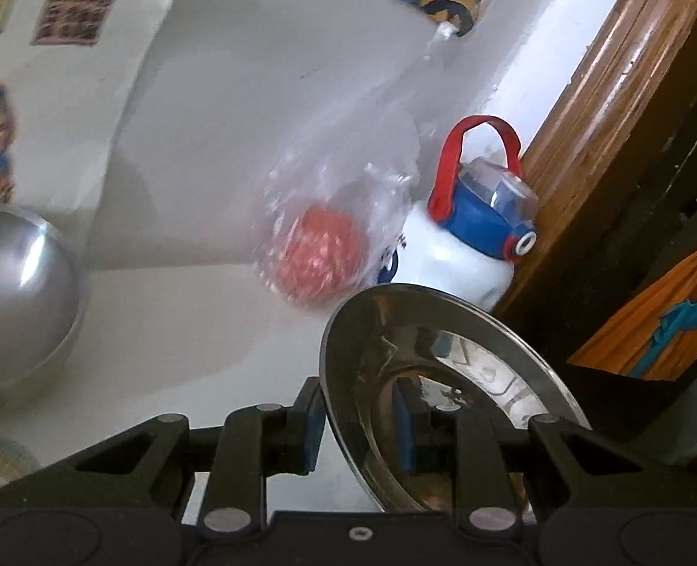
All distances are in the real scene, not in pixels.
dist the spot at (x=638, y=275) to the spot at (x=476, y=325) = 54cm
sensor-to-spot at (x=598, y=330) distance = 67cm
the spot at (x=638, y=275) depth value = 60cm
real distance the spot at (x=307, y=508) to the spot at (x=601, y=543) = 19cm
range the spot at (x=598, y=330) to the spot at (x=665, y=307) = 18cm
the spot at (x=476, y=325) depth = 23cm
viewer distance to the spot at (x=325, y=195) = 34cm
